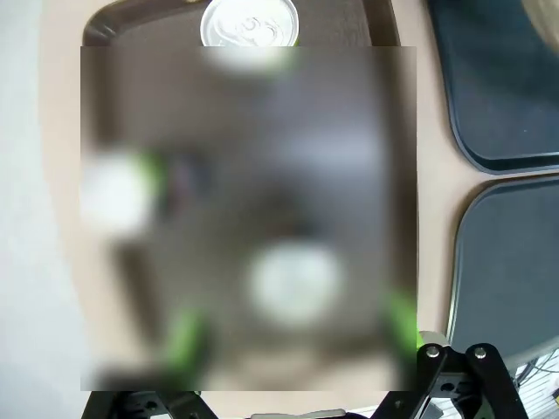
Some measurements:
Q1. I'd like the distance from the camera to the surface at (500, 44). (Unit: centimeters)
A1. 23.9cm

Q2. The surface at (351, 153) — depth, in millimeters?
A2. 273mm

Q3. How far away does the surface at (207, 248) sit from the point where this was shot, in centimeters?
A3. 29.9cm

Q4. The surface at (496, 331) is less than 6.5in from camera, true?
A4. no

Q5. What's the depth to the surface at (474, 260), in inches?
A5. 11.6in

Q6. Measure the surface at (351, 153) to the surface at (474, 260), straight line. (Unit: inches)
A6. 7.1in

